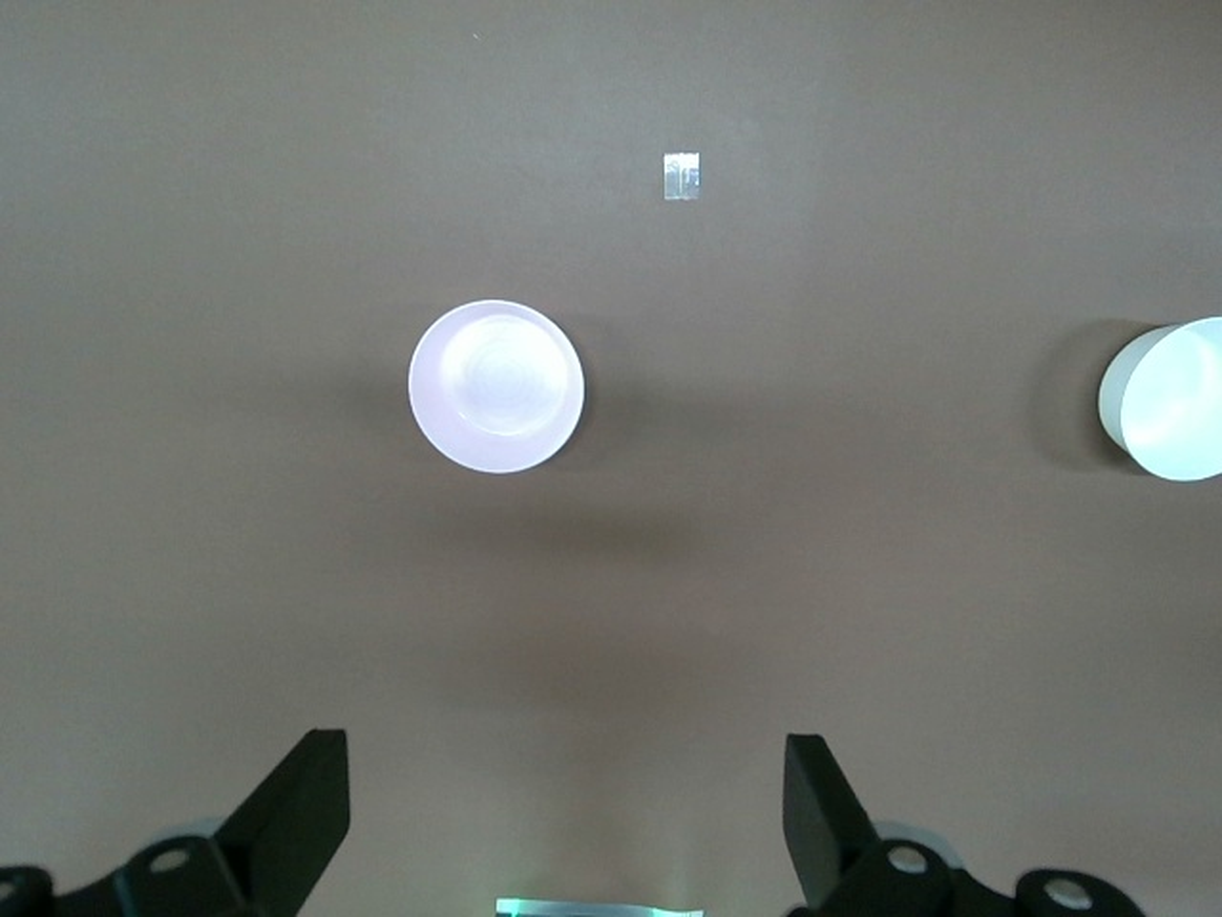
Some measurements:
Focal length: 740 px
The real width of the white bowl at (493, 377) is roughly 12 centimetres.
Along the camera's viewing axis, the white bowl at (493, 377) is 55 centimetres out.
